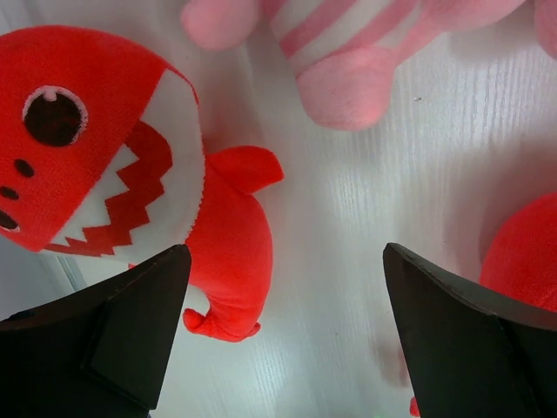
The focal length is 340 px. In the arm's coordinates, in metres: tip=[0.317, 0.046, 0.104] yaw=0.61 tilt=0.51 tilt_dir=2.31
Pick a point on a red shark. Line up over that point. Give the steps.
Red shark: pixel (109, 178)
Going straight down, the gripper lands at: (296, 190)
Offset right in the picture ≈ -0.073 m
Offset up in the picture ≈ 0.034 m
Picture right, in the arm's axes = (cos(yaw), sin(yaw)) = (cos(0.61), sin(0.61)) = (0.820, 0.573)
Picture up, in the arm's axes = (-sin(yaw), cos(yaw)) = (-0.573, 0.820)
Move = offset right × picture right + offset up × picture up = -0.073 × (0.820, 0.573) + 0.034 × (-0.573, 0.820) = (-0.079, -0.014) m
New position = tip + move = (0.317, 0.046) + (-0.079, -0.014) = (0.238, 0.032) m
Distance to move = √((-0.079)² + (-0.014)²) = 0.080 m
Lined up to begin with (within 0.02 m)? 0.080 ≥ 0.02, so no
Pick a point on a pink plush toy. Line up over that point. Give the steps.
Pink plush toy: pixel (345, 47)
Going straight down, the gripper lands at: (296, 190)
Offset right in the picture ≈ 0.024 m
Offset up in the picture ≈ 0.083 m
Picture right, in the arm's axes = (cos(yaw), sin(yaw)) = (cos(0.61), sin(0.61)) = (0.820, 0.573)
Picture up, in the arm's axes = (-sin(yaw), cos(yaw)) = (-0.573, 0.820)
Move = offset right × picture right + offset up × picture up = 0.024 × (0.820, 0.573) + 0.083 × (-0.573, 0.820) = (-0.028, 0.082) m
New position = tip + move = (0.317, 0.046) + (-0.028, 0.082) = (0.289, 0.128) m
Distance to move = √((-0.028)² + 0.082²) = 0.087 m
Lined up to begin with (within 0.02 m)? 0.087 ≥ 0.02, so no
